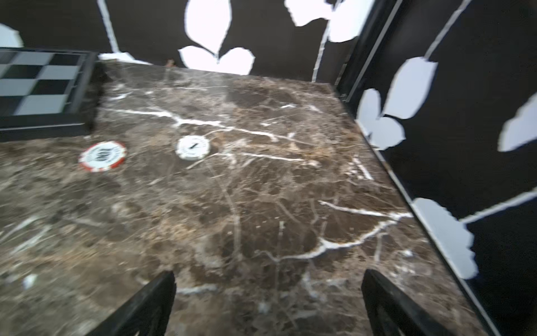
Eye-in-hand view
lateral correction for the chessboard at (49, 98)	232 mm to the left
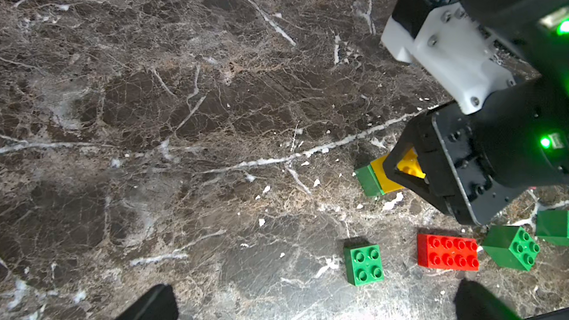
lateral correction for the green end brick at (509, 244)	218 mm to the right
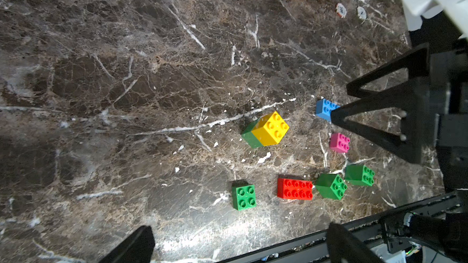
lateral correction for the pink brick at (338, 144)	215 mm to the right
